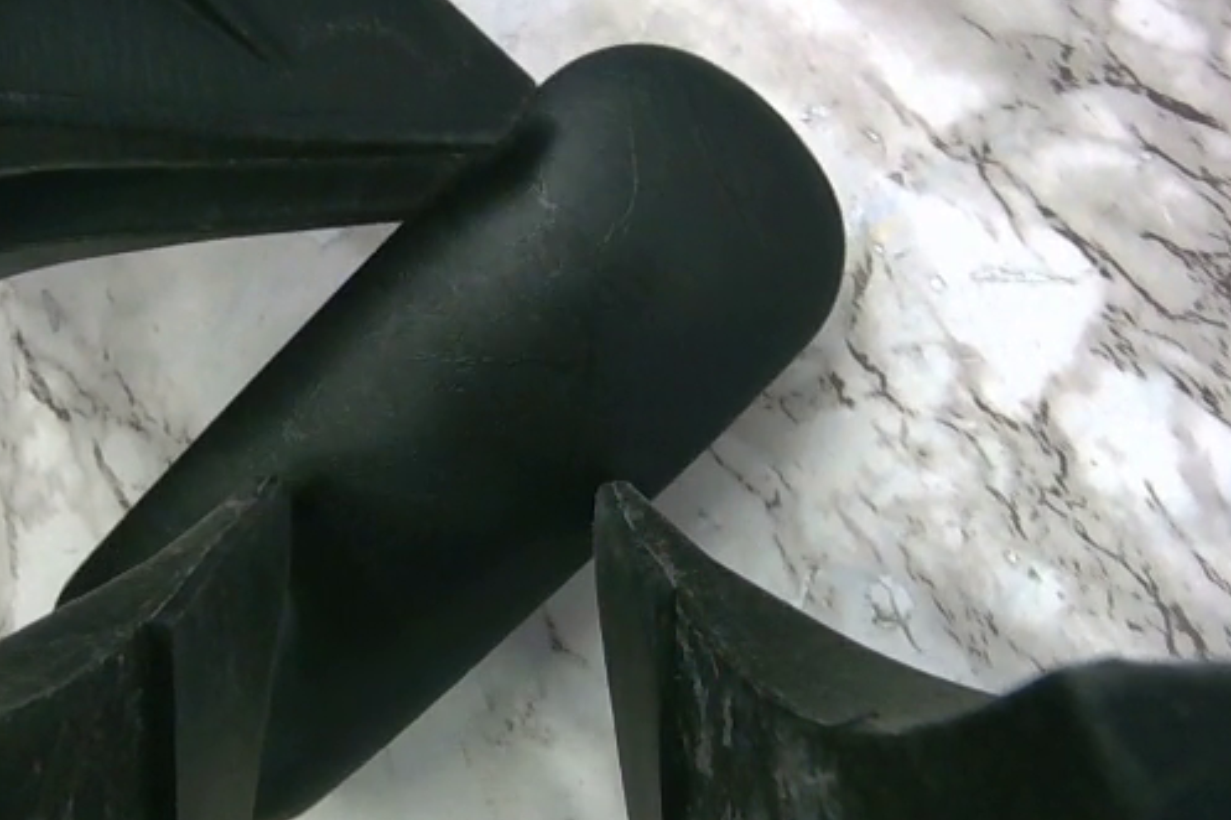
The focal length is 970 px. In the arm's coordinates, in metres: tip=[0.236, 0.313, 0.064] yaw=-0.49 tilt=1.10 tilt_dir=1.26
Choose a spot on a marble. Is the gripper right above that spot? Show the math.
Marble: at (1001, 476)
Spot straight below the gripper: (445, 505)
Offset right in the image: about 0.084 m
Offset up in the image: about 0.005 m
Image right, in the arm's axes = (cos(yaw), sin(yaw)) = (cos(-0.49), sin(-0.49)) = (0.882, -0.471)
Image up, in the arm's axes = (-sin(yaw), cos(yaw)) = (0.471, 0.882)
Move = offset right * image right + offset up * image up = 0.084 * (0.882, -0.471) + 0.005 * (0.471, 0.882) = (0.076, -0.035) m
Target = tip + move = (0.236, 0.313) + (0.076, -0.035) = (0.312, 0.278) m
Length of the move = sqrt(0.076^2 + (-0.035)^2) = 0.084 m
Lined up (within 0.02 m)? 0.084 >= 0.02, so no
